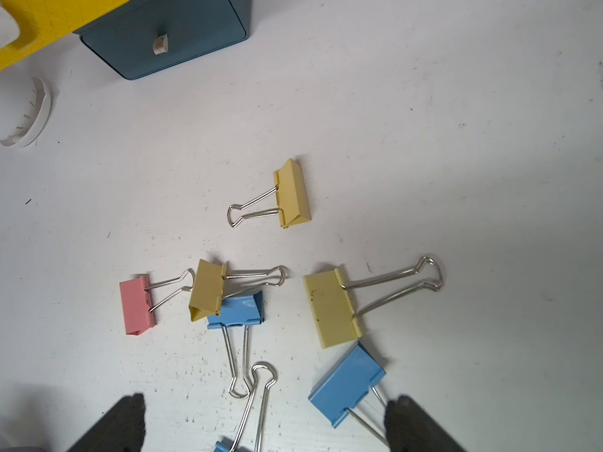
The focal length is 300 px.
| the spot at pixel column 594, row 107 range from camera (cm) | 23.3 |
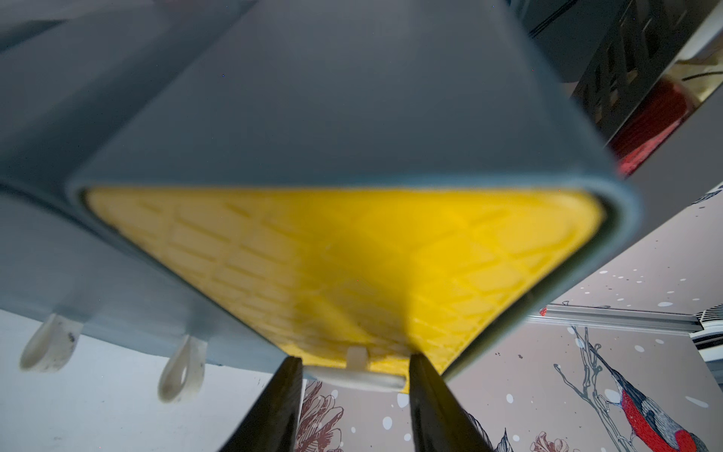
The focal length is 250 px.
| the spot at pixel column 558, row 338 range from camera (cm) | 66.3 |
